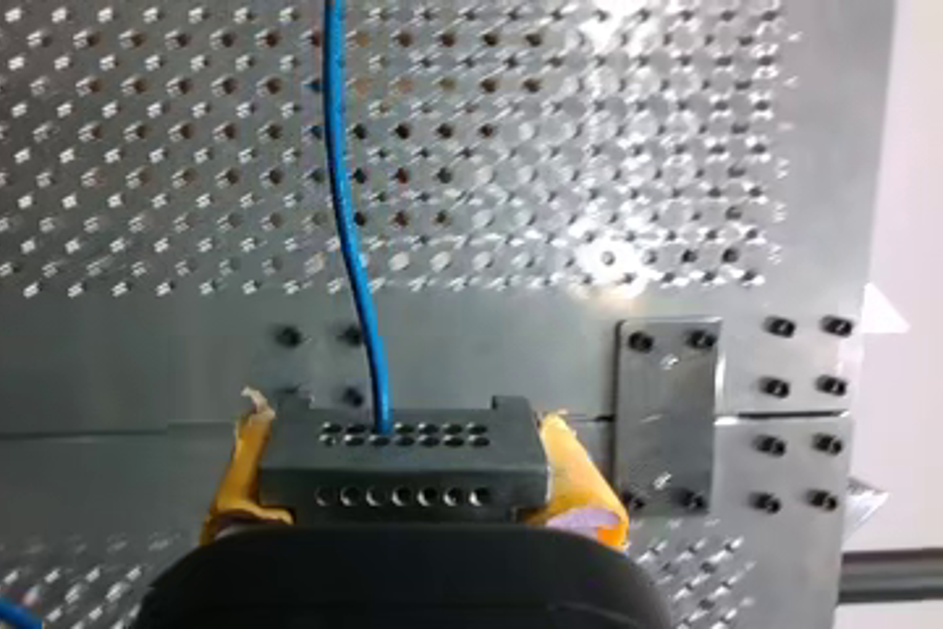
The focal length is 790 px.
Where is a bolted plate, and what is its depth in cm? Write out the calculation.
Location: (669, 404)
Endpoints: (658, 513), (668, 317)
Size in pixels = √((668 - 658)² + (513 - 317)²) = 196 px
Real size ≈ 10.0 cm
Distance = focal length · real size / size in pixels = 790 · 10.0 / 196 = 40.3 cm
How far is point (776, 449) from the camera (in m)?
0.402
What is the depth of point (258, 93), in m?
0.359
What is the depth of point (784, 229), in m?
0.384
